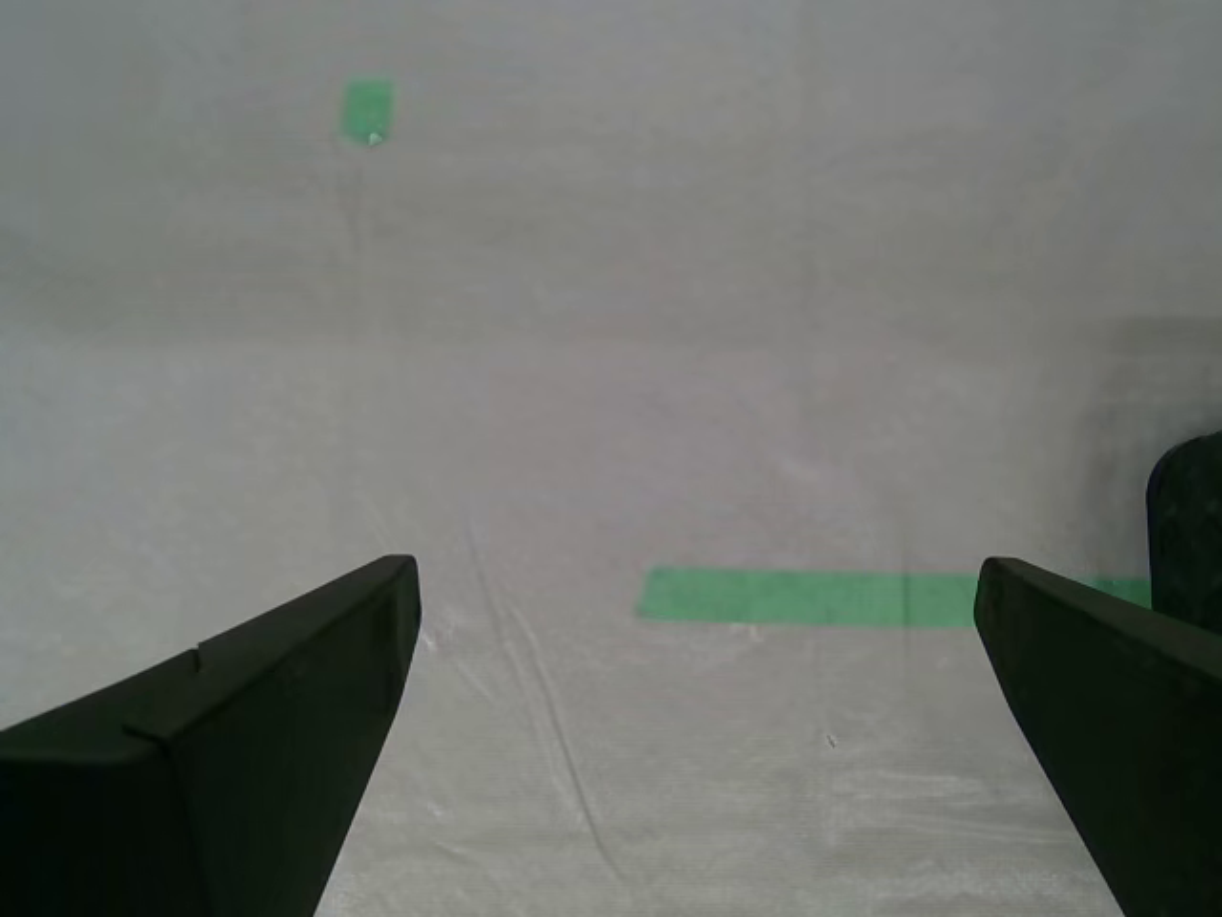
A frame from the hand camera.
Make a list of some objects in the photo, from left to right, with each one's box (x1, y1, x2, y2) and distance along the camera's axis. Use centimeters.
green tape strip: [342, 80, 393, 147]; 29.5 cm
green tape strip: [638, 567, 1149, 629]; 26.9 cm

